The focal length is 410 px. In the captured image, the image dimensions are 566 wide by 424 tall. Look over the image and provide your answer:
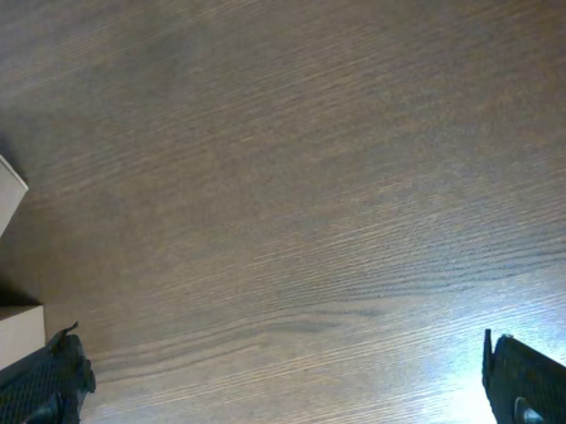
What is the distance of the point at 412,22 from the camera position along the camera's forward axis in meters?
0.318

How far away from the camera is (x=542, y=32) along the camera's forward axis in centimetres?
30.5

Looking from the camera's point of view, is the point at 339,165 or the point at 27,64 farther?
the point at 27,64

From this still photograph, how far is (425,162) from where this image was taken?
0.322 meters

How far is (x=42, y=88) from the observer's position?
36.4 centimetres

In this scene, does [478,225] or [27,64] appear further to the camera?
[27,64]

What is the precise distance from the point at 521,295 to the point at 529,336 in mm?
33

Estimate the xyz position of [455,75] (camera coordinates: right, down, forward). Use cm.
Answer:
(13.5, -10.7, 31.6)

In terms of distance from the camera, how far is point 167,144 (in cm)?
35.0

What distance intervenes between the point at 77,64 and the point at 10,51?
0.067m

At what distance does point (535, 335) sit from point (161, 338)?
0.307 metres

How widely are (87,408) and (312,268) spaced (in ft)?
0.794

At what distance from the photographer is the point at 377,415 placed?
336 millimetres

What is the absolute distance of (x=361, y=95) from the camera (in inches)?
12.84

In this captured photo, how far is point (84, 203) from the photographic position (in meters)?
0.363

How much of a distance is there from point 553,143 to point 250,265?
25.7 centimetres

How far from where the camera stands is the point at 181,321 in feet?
1.167

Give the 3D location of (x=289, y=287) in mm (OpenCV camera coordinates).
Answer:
(6, 62, 341)

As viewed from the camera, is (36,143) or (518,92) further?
(36,143)

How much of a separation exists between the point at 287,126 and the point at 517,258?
20.9cm

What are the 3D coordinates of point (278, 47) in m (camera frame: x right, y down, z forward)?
(-0.003, -0.135, 0.333)
